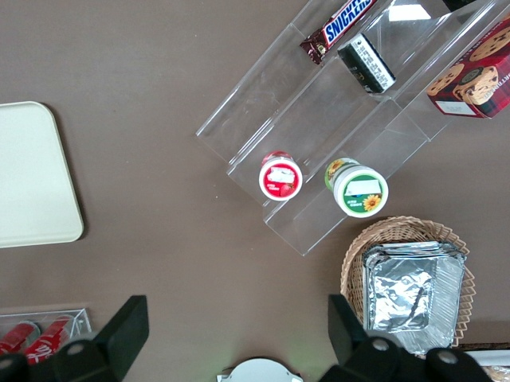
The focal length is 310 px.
If the photo were rotated 180 degrees, which side of the green gum at x=359, y=189 would the similar red-and-white bottle at x=279, y=177 be on, left or right?
Options: left | right
right
From the camera's view, which side of the green gum at x=359, y=189 should I push, left or right, to slide it toward the similar red-and-white bottle at x=279, y=177?
Options: left | right
right
